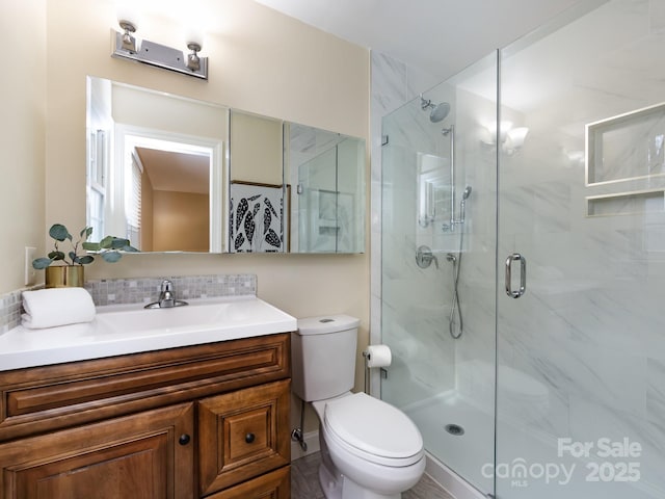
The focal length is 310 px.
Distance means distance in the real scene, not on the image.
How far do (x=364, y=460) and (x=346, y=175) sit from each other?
1.44m

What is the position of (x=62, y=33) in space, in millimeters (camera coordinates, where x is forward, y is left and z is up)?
(1211, 1047, 837)

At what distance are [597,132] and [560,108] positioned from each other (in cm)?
24

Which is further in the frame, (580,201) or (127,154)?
(580,201)

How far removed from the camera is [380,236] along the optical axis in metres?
2.04

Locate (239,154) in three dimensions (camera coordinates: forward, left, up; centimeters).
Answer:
(154, 46, 47)

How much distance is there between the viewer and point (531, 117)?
1.72 meters

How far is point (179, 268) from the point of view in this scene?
4.68 feet

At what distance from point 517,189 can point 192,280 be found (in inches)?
68.8

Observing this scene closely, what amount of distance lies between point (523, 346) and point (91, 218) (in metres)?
2.26

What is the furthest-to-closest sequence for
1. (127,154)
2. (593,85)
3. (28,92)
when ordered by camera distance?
(593,85), (127,154), (28,92)

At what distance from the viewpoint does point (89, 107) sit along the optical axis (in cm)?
124

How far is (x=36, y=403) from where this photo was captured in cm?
73

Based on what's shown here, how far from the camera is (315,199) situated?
5.83ft

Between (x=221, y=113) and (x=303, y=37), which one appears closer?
(x=221, y=113)

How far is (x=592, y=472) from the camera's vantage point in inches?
58.3

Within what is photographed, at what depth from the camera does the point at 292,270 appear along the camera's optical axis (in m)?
1.72

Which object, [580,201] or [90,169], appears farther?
[580,201]

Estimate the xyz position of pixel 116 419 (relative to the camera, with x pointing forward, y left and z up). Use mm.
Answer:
(816, 564, -445)

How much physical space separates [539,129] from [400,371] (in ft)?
5.37

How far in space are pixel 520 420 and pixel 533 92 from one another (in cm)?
179

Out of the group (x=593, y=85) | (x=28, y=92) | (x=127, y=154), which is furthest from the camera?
(x=593, y=85)

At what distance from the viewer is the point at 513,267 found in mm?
1685
